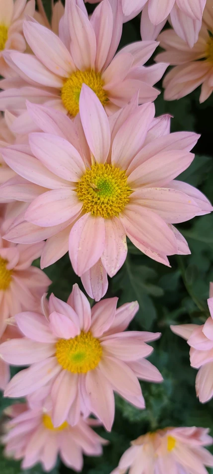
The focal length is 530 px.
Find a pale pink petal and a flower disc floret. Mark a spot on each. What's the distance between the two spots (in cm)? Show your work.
Pale pink petal: at (95, 124), depth: about 16.1 cm
Flower disc floret: at (104, 190), depth: about 17.1 cm
Difference across the image: about 1.9 cm
Depth difference = 17.1 - 16.1 = 1.0 cm
Straight-line distance = sqrt(difference across the image^2 + depth difference^2) = sqrt(1.9^2 + 1.0^2) = 2.1 cm
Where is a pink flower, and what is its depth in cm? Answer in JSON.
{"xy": [48, 439], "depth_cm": 26.9}
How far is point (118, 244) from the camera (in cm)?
16.2
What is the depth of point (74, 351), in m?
0.197
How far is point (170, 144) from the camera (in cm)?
16.0
